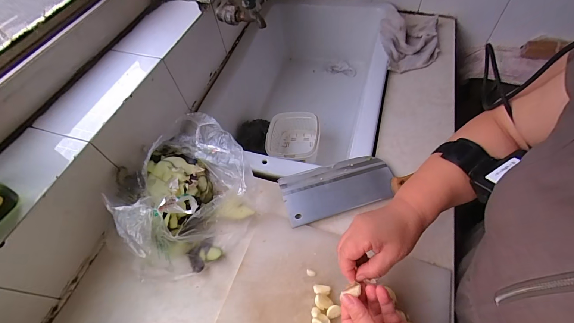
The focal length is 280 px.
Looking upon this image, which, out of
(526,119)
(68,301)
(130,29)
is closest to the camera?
(526,119)

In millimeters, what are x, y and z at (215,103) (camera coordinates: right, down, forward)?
(-207, -168, 794)

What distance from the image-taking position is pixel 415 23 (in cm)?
72.5

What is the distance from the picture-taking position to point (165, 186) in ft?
1.492

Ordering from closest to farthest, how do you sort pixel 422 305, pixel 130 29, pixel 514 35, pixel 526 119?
pixel 526 119, pixel 422 305, pixel 130 29, pixel 514 35

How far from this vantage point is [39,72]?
1.452 ft

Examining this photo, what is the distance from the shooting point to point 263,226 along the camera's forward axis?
46.0cm

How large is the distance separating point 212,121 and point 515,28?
31.99 inches

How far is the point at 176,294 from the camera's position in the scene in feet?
1.362

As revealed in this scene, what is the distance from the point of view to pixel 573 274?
18.9cm

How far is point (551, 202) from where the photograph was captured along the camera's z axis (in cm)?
21.2

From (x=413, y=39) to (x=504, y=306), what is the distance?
0.630m

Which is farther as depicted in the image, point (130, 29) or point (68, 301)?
point (130, 29)

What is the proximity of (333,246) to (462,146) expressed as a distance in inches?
8.99

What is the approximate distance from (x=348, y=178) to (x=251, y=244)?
0.658 feet

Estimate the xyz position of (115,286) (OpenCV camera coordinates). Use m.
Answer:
(-0.265, 0.193, 0.426)

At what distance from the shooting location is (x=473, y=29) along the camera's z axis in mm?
762

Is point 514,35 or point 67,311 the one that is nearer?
point 67,311

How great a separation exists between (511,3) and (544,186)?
0.722 m

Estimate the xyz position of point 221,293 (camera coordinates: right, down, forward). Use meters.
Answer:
(-0.098, 0.197, 0.412)

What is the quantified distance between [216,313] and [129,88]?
385 millimetres

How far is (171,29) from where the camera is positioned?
0.558m

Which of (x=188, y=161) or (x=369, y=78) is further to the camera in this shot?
(x=369, y=78)
